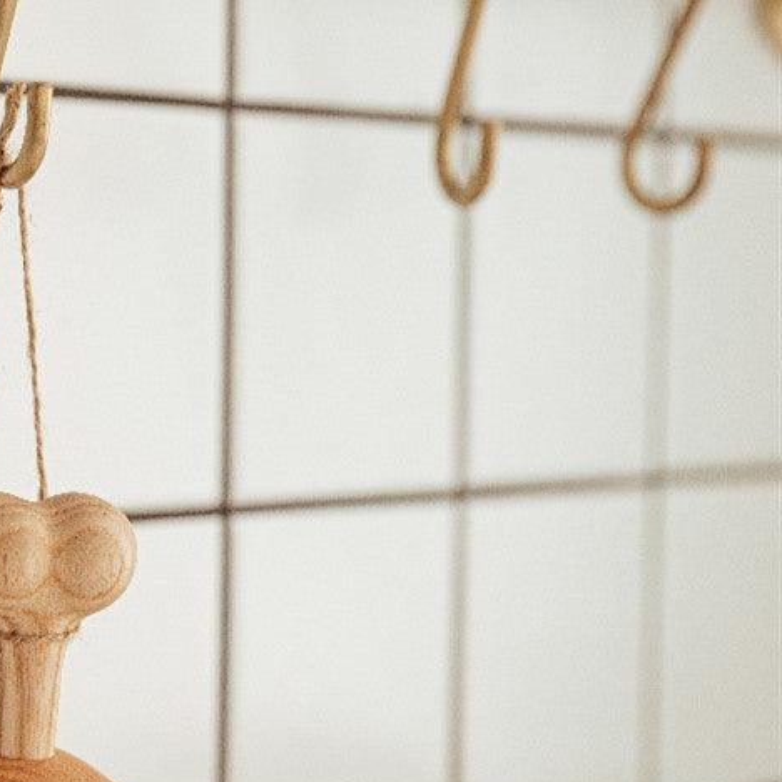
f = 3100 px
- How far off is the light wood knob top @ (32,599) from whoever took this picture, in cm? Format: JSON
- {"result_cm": 79.0}
